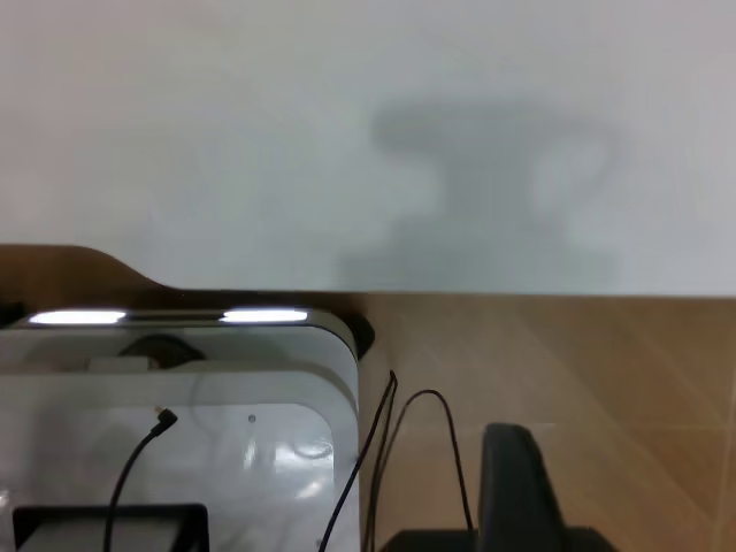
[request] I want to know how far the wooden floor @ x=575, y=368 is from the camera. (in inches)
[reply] 42.0 inches
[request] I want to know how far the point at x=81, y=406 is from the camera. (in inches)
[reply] 27.2 inches
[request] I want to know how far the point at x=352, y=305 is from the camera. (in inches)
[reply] 40.8 inches
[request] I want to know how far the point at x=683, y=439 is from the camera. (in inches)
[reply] 43.3 inches
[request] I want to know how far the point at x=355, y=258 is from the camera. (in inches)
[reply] 16.5 inches
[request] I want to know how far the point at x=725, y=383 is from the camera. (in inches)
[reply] 42.8 inches
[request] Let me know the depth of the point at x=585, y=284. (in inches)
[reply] 16.7 inches
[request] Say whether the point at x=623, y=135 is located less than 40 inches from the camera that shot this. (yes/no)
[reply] Yes
